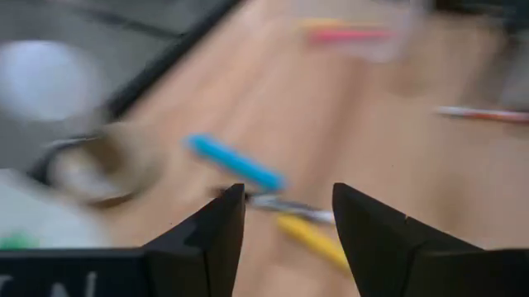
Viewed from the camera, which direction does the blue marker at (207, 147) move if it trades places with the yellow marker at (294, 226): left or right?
right

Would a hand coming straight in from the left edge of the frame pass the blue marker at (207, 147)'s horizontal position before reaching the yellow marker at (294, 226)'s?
yes

